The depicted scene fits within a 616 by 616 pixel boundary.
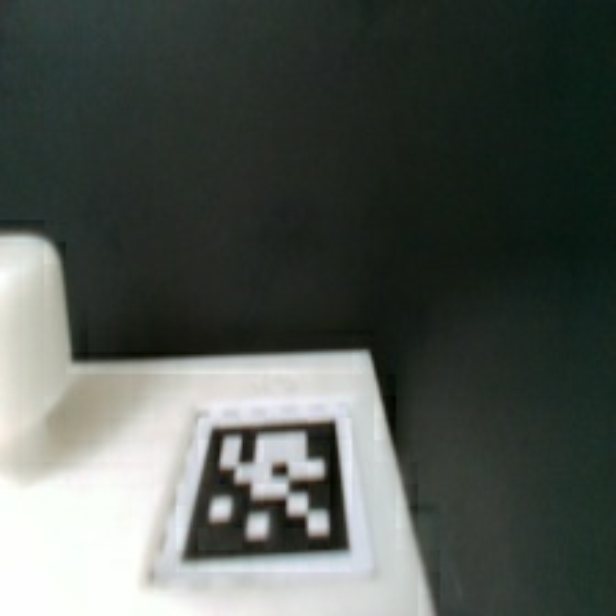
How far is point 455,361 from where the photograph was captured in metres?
0.093

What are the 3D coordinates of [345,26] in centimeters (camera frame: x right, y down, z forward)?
(0.6, -2.9, 8.1)

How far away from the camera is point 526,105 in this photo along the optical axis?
8.4 centimetres

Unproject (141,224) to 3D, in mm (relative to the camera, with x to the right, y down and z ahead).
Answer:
(-34, -9, 86)

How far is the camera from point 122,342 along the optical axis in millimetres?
89

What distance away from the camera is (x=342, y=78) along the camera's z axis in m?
0.082

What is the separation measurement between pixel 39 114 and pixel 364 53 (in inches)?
2.41

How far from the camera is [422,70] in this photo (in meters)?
0.083

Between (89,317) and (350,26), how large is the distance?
0.061m

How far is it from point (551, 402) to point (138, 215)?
0.089m

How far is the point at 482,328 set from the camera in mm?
92

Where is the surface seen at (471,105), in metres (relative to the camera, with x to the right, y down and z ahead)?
(0.031, -0.021, 0.084)

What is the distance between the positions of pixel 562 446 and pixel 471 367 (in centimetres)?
2.4

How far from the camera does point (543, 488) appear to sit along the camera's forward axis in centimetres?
9.8

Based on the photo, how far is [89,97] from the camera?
0.082 meters

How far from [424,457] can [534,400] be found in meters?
0.025

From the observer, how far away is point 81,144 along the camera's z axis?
0.083 meters

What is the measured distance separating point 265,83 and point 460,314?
48 millimetres
